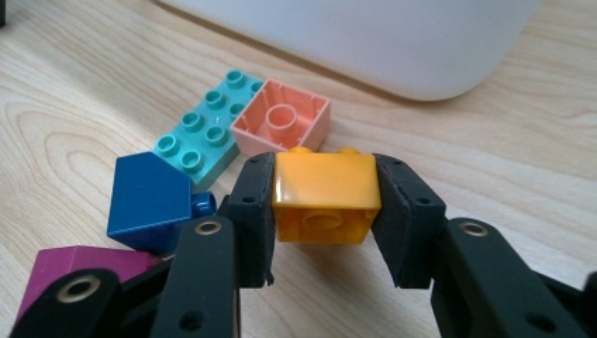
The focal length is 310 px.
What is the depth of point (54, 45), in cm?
20.7
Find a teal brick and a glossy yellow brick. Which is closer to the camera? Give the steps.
Teal brick: pixel (197, 148), depth ≈ 14.0 cm
Glossy yellow brick: pixel (325, 200), depth ≈ 8.5 cm
Compare the depths: 8.5 < 14.0
Closer: glossy yellow brick
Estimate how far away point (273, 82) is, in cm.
13.7
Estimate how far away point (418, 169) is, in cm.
13.6
